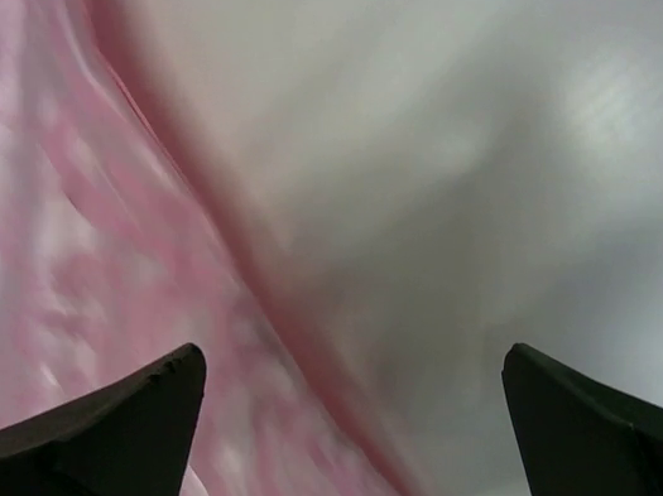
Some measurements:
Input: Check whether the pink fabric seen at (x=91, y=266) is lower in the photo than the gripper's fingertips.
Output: no
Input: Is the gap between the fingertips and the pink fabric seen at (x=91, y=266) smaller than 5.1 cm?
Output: no
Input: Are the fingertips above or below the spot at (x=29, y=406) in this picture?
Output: above
